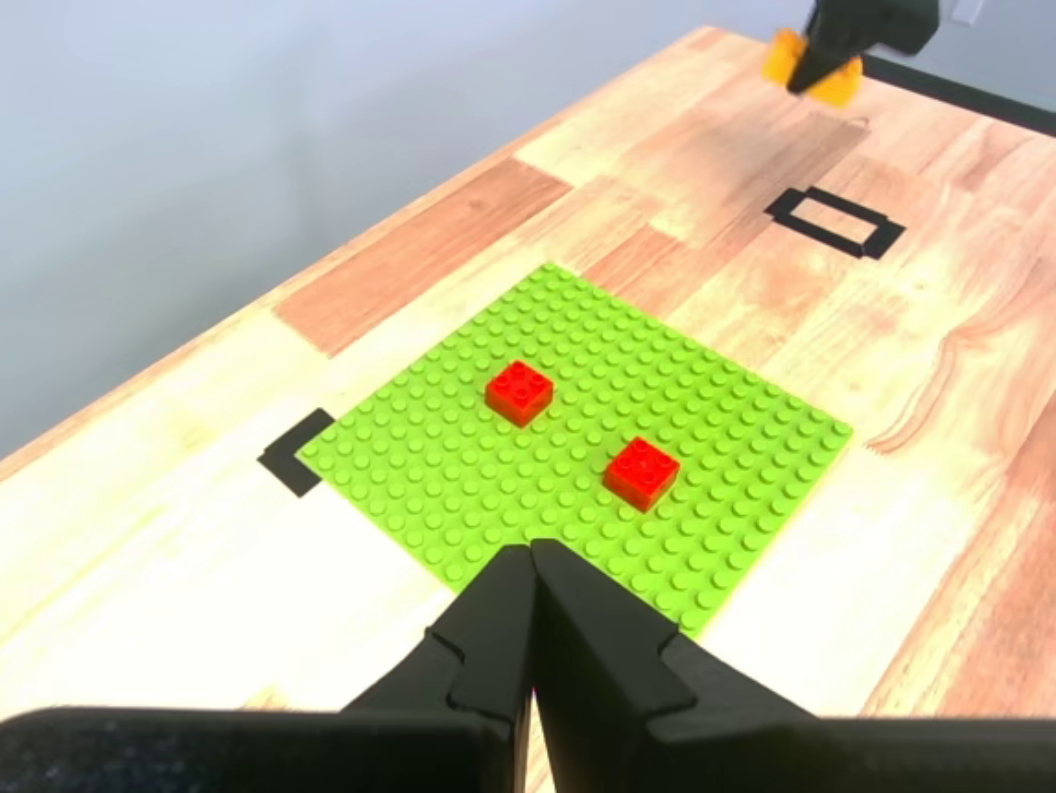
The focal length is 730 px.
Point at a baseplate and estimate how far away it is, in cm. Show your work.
Location: (456, 482)
Opposite edges: (404, 371), (751, 562)
Apparent size = √((751 - 404)² + (562 - 371)²) = 396 px
Actual size ≈ 25.3 cm
Depth = focal length · actual size / apparent size = 730 · 25.3 / 396 = 46.6 cm
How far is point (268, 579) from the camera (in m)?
0.413
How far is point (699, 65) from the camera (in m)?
0.777
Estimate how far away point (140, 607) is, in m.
0.406
